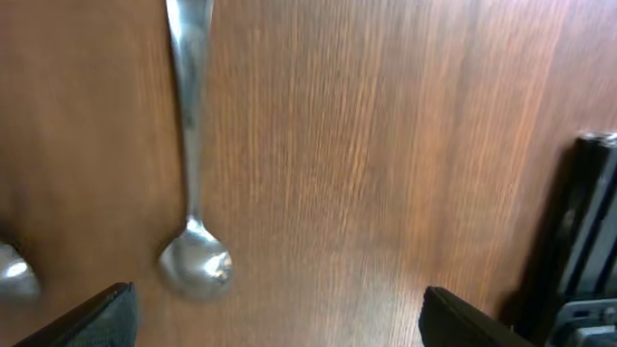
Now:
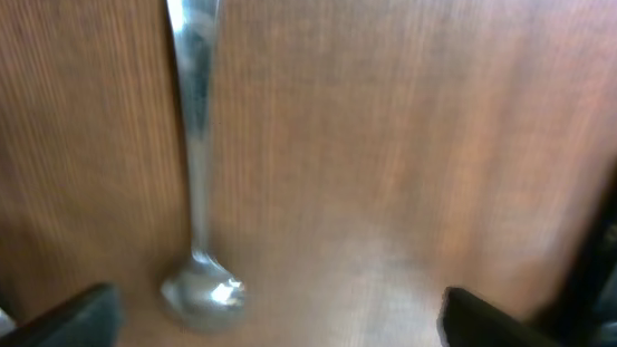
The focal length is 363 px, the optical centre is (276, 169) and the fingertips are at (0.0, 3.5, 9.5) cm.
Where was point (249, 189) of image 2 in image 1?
[236, 170]
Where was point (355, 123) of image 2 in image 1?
[326, 112]
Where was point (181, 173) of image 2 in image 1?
[178, 153]
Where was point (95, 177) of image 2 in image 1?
[108, 155]
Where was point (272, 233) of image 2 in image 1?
[257, 210]
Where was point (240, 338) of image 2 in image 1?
[228, 309]
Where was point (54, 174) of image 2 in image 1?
[74, 152]
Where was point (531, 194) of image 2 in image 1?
[488, 181]
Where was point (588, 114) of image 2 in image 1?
[534, 108]
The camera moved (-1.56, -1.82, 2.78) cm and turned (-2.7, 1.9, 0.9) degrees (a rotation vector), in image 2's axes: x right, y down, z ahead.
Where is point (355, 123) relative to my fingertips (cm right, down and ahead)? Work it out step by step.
Same point in image 1: (326, 112)
Lens distortion: small
With the camera's turn undone = (326, 112) rotated by (2.7, -1.9, -0.9) degrees = (313, 94)
Parallax in x = 313 - 355 = -42 px
Pixels from centre = 313 - 276 = 37 px
Depth = (focal length * move right - pixels from centre * move ahead) / parallax = (363 * (-1.56) - 37 * 2.78) / (-42) = (-566.28 - 102.86) / (-42) = -669.14 / (-42) = 15.9 cm
Right of the camera = (x - centre x) * depth / focal length = (355 - 276) * 15.9 / 363 = 3.5 cm
Down from the camera = (y - centre y) * depth / focal length = (123 - 169) * 15.9 / 363 = -2.0 cm
Offset = (right, down, depth) - fingertips = (3.5, -2.0, 15.9) - (0.0, 3.5, 9.5) = (3.5, -5.5, 6.4) cm
Between the fingers? no
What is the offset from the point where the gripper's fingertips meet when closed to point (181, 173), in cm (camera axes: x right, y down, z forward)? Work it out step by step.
Same point in image 1: (178, 153)
Lens distortion: small
With the camera's turn undone = (178, 153) rotated by (2.7, -1.9, -0.9) degrees = (164, 137)
Parallax in y = 137 - 173 = -36 px
Pixels from centre = 137 - 169 = -32 px
Depth = (focal length * move down - pixels from centre * move ahead) / parallax = (363 * (-1.82) - (-32) * 2.78) / (-36) = (-660.66 - (-88.96)) / (-36) = -571.7 / (-36) = 15.9 cm
Right of the camera = (x - centre x) * depth / focal length = (181 - 276) * 15.9 / 363 = -4.2 cm
Down from the camera = (y - centre y) * depth / focal length = (173 - 169) * 15.9 / 363 = 0.2 cm
Offset = (right, down, depth) - fingertips = (-4.2, 0.2, 15.9) - (0.0, 3.5, 9.5) = (-4.2, -3.3, 6.4) cm
Between the fingers? no
